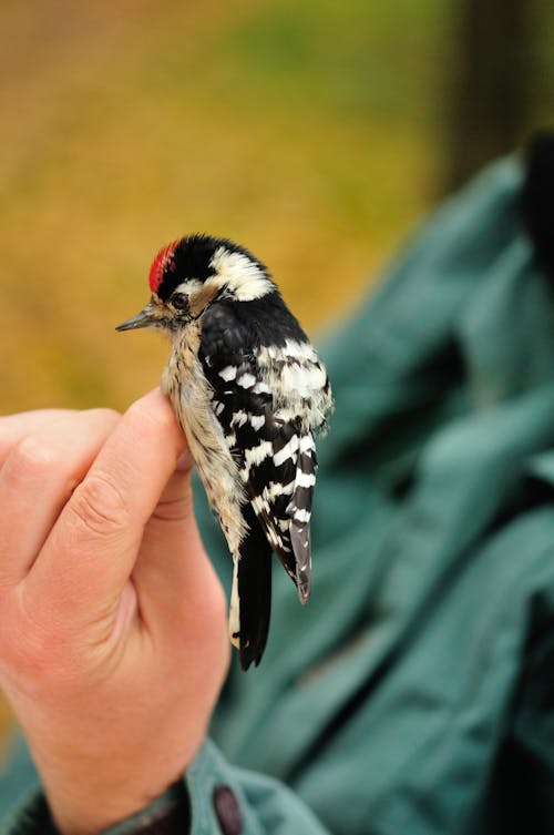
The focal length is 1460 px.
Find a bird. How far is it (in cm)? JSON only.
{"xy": [243, 413], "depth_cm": 41.2}
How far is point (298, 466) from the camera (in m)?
0.408
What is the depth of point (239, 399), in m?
0.410
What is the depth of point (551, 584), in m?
0.546
